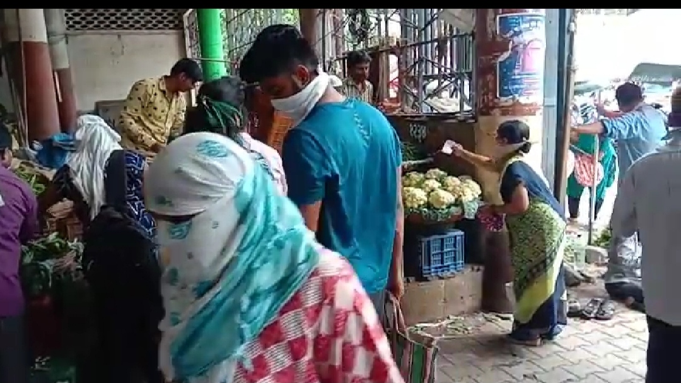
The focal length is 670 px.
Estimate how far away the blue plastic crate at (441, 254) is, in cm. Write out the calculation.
Edges: (441, 233), (441, 277)
Physical size ~ 26.1 cm
Size in pixels = 277 - 233 = 44 px
Distance from the camera = focal length * physical size / size in pixels = 670 * 26.1 / 44 = 397.4 cm
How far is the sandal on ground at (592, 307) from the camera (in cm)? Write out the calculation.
Edges: (595, 298), (586, 319)
Physical size ~ 14.1 cm
Size in pixels = sqrt((595 - 586)**2 + (319 - 298)**2) = 23 px
Distance from the camera = focal length * physical size / size in pixels = 670 * 14.1 / 23 = 410.7 cm
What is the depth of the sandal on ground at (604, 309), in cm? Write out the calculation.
Edges: (605, 298), (605, 320)
Physical size ~ 13.3 cm
Size in pixels = 320 - 298 = 22 px
Distance from the camera = focal length * physical size / size in pixels = 670 * 13.3 / 22 = 405.0 cm
